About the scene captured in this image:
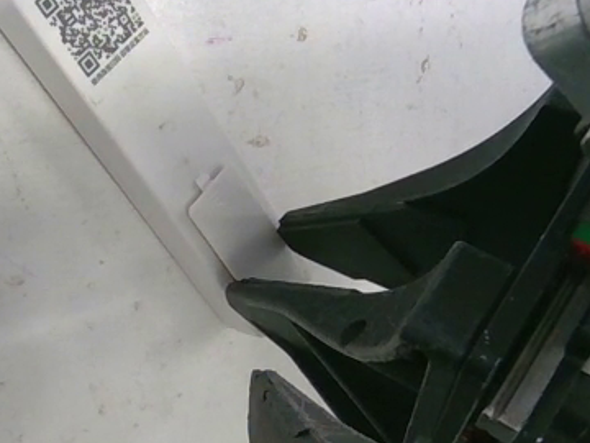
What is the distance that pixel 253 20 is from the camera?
270mm

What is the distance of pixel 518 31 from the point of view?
393mm

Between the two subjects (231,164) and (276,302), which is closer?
(276,302)

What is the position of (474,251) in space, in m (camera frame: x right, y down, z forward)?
(0.033, 0.006, 0.145)

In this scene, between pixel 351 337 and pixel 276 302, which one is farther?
pixel 276 302

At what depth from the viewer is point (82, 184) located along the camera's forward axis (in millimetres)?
225

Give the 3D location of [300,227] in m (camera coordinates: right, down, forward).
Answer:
(0.001, 0.002, 0.245)

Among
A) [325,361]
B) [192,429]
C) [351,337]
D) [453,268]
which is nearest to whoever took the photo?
[453,268]

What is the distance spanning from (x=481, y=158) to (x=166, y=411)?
14.4cm

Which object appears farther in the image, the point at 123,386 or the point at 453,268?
the point at 123,386

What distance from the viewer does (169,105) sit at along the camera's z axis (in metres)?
0.222

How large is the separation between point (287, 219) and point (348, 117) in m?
0.078

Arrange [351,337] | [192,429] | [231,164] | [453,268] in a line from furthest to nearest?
[192,429] > [231,164] > [351,337] > [453,268]

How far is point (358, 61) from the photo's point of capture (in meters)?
0.312

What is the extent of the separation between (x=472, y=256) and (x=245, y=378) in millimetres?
163

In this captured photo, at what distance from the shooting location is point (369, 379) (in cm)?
20.2

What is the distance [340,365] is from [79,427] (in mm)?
96

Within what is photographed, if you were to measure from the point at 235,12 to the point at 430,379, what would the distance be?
0.164 meters

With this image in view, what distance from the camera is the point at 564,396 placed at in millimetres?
139

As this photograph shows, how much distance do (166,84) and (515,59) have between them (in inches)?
9.07

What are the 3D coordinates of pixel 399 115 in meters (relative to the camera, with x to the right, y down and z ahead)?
(0.043, -0.045, 0.336)

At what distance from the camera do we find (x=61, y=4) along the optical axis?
0.192 m

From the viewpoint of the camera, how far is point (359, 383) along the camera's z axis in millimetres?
204
